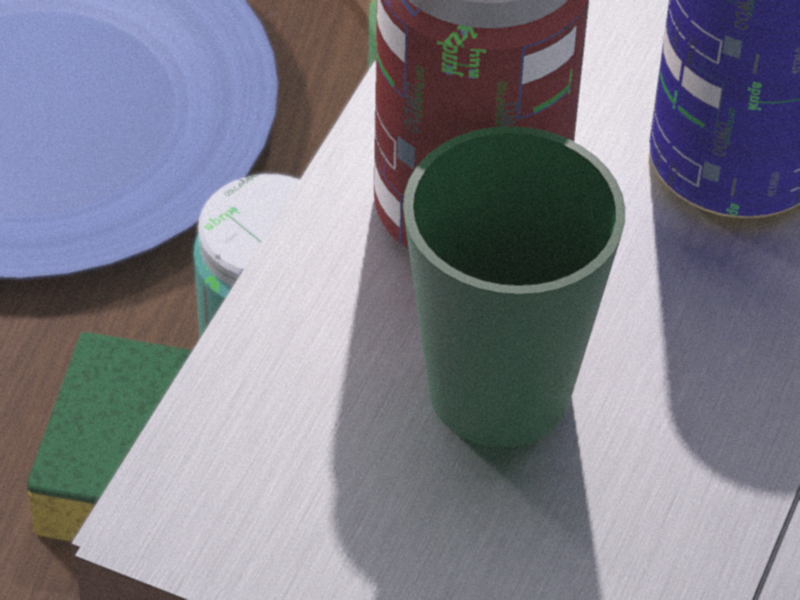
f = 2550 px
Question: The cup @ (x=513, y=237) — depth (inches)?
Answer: Judging by eye, the cup @ (x=513, y=237) is 33.6 in from the camera.

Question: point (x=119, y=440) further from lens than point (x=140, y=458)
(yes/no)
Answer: yes

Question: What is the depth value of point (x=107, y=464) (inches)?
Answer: From where the picture was taken, point (x=107, y=464) is about 45.9 in away.

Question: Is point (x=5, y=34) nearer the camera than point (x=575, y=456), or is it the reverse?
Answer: Of point (x=5, y=34) and point (x=575, y=456), the camera is closer to point (x=575, y=456).

